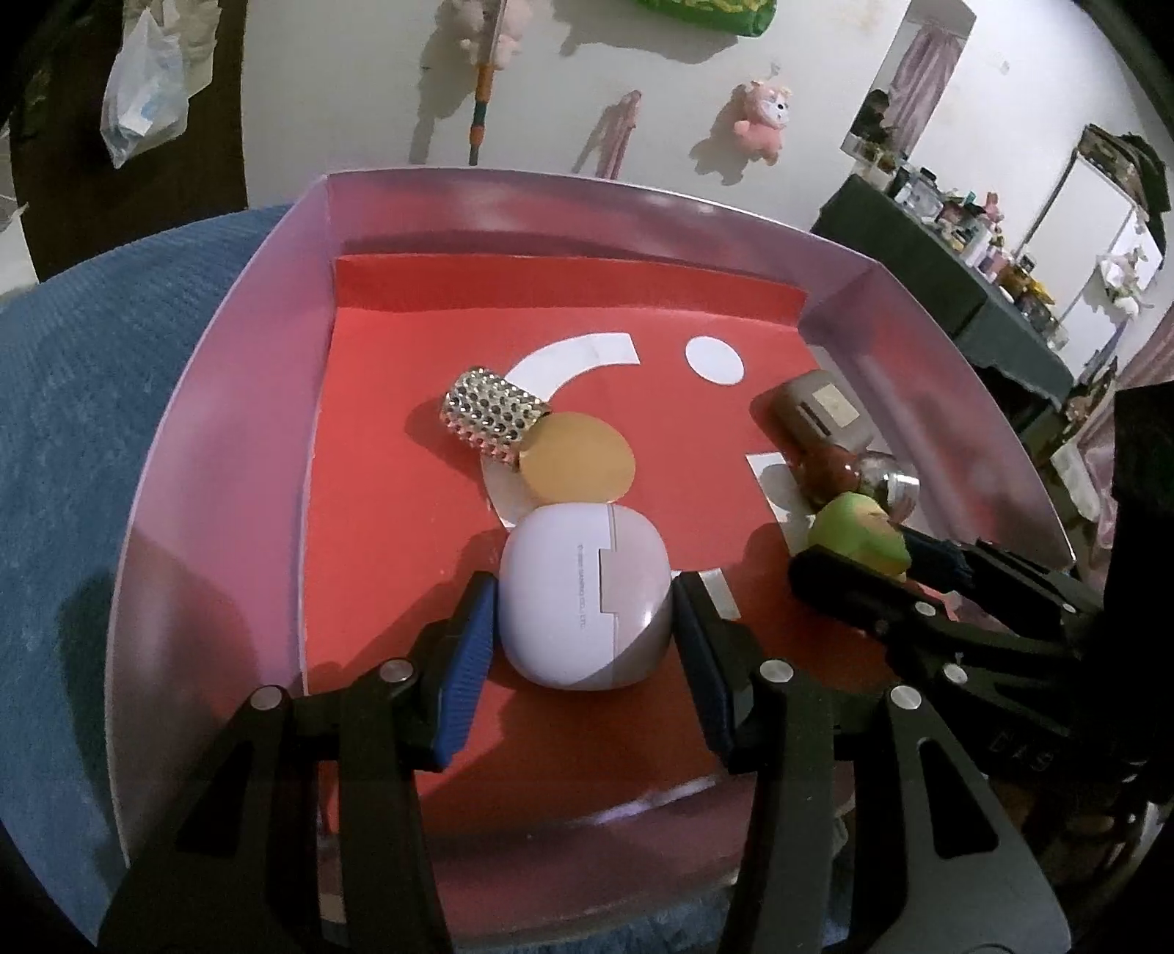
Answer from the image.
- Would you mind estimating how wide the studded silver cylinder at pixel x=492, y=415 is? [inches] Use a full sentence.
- The real width of the studded silver cylinder at pixel x=492, y=415 is roughly 1.1 in.
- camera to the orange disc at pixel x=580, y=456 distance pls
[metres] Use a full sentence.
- The distance between the lens and the orange disc at pixel x=580, y=456 is 0.142 m.
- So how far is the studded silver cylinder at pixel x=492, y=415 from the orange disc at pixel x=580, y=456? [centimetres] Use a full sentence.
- The distance from the studded silver cylinder at pixel x=492, y=415 to the orange disc at pixel x=580, y=456 is 3.0 cm.
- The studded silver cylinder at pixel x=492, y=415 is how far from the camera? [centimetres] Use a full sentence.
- The depth of the studded silver cylinder at pixel x=492, y=415 is 13.9 cm.
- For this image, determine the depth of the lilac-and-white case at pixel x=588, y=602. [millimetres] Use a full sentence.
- From where the picture was taken, the lilac-and-white case at pixel x=588, y=602 is about 105 mm away.
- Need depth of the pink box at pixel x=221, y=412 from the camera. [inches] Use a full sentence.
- The distance between the lens and the pink box at pixel x=221, y=412 is 3.1 in.
